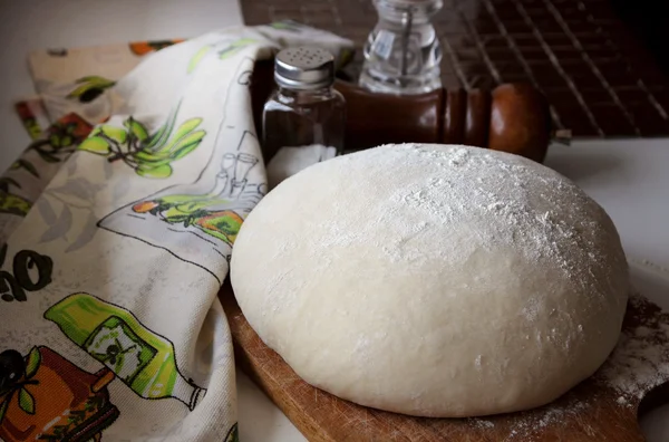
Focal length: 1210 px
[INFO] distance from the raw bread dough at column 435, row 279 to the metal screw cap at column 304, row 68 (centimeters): 18.3
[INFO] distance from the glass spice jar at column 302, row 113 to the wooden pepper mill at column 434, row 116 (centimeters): 8.7
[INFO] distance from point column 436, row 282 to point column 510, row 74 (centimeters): 37.7
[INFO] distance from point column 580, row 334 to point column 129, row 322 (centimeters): 23.7
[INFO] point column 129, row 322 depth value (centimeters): 64.7
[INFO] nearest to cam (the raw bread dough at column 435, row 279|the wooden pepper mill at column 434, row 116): raw bread dough
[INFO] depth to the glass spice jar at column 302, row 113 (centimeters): 75.2
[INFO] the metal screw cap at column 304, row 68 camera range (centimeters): 71.6
